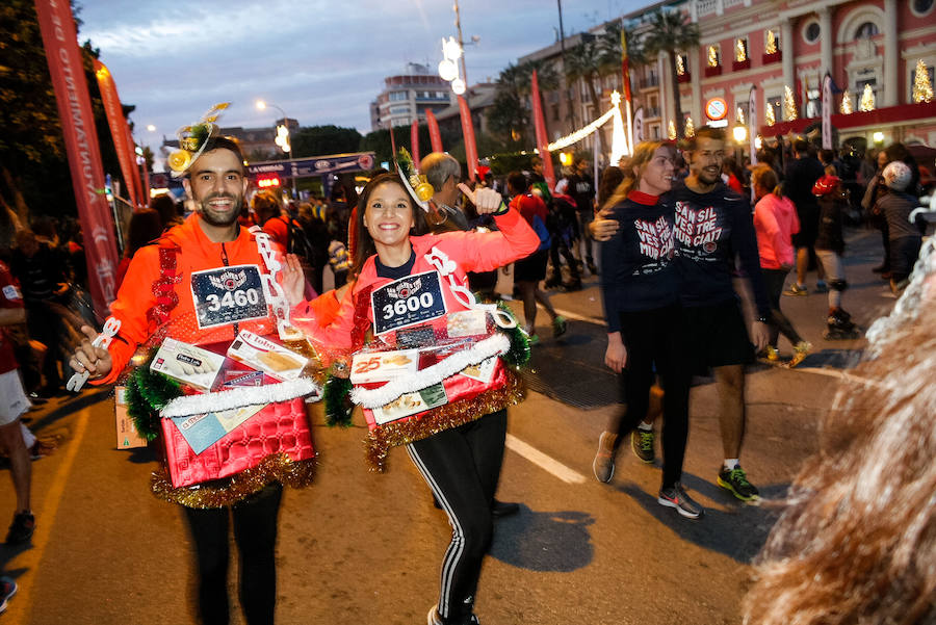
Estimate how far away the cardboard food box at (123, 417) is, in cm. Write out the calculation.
Opposite edges: (122, 385), (126, 450)
True size ~ 24.9 cm
Apparent size = sqrt((126 - 122)**2 + (450 - 385)**2) = 65 px
Focal length ~ 700 px
Distance = focal length * true size / apparent size = 700 * 24.9 / 65 = 268.2 cm
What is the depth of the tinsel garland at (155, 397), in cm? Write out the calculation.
Opposite edges: (159, 347), (148, 442)
True size ~ 33.2 cm
Apparent size = sqrt((159 - 148)**2 + (442 - 347)**2) = 96 px
Distance = focal length * true size / apparent size = 700 * 33.2 / 96 = 242.1 cm
